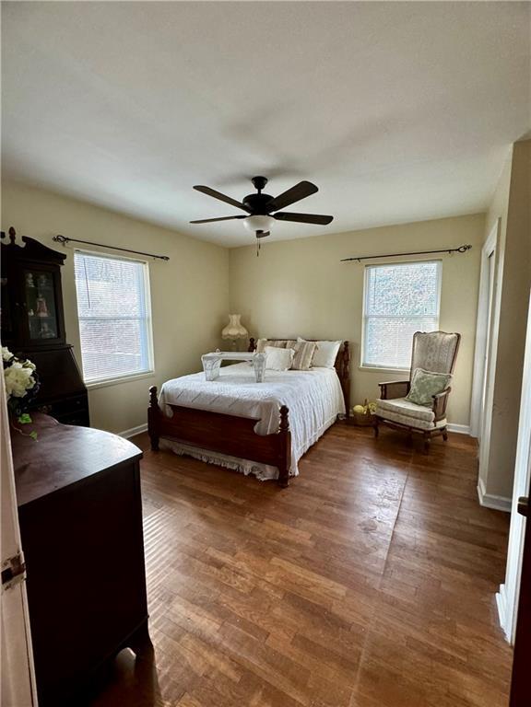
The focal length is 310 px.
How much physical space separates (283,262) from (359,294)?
4.29 feet

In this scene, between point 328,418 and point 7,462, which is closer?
point 7,462

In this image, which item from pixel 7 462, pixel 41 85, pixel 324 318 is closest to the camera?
pixel 7 462

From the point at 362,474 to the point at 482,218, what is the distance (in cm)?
318

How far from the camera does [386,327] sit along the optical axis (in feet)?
13.6

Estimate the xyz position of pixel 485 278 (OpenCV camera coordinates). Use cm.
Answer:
(244, -83, 341)

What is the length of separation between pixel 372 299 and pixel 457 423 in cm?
189

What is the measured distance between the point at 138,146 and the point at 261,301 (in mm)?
3099

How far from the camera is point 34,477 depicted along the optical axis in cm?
104

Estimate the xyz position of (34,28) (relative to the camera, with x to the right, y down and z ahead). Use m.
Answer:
(-0.96, -1.35, 1.27)

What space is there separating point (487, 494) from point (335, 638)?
167 cm

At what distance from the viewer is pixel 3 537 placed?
2.30 ft

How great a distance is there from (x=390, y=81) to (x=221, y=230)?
114 inches

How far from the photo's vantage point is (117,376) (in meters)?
3.62

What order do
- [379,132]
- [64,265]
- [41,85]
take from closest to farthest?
[41,85] < [379,132] < [64,265]

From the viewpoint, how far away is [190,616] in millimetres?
1496

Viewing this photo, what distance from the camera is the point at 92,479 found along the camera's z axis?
3.54 ft

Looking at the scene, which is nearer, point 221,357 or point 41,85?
point 41,85

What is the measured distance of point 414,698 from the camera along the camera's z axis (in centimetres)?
117

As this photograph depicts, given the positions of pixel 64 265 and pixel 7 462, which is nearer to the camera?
pixel 7 462

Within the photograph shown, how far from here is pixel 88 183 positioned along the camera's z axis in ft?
8.95

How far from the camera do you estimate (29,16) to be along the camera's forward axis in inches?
47.8

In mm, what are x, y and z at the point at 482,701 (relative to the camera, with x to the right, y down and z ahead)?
(817, 1310, 1155)
